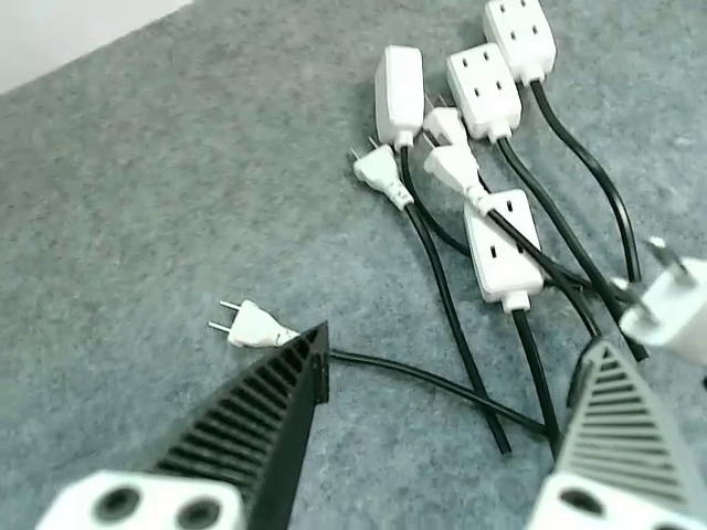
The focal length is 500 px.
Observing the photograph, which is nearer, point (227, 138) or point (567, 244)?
point (567, 244)

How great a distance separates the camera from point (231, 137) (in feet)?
1.043

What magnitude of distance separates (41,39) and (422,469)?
0.395m

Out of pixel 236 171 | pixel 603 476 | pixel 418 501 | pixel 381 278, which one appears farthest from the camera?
pixel 236 171

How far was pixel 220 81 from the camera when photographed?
0.339 metres

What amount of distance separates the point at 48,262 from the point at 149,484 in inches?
11.31

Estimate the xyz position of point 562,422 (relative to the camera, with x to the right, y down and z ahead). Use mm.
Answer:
(90, 68, 216)

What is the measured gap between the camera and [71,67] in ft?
1.243

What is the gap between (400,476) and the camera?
8.75 inches

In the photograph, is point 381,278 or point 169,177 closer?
point 381,278

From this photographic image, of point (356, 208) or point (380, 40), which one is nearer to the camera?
point (356, 208)

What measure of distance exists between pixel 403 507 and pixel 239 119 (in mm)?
244

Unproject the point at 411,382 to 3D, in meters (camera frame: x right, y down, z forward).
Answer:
(0.028, 0.056, 0.236)

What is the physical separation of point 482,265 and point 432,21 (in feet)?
0.598

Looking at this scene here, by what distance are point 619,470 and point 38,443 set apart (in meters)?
0.288

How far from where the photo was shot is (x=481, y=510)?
8.31 inches

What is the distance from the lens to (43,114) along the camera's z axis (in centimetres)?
36.5

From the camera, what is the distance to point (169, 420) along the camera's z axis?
10.05 inches

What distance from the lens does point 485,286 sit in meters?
0.224

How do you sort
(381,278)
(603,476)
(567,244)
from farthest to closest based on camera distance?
(381,278)
(567,244)
(603,476)

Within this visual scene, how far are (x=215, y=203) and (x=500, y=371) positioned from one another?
7.37 inches

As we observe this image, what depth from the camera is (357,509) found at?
8.70 inches

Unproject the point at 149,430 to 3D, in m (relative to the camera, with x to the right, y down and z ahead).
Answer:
(-0.104, 0.085, 0.255)
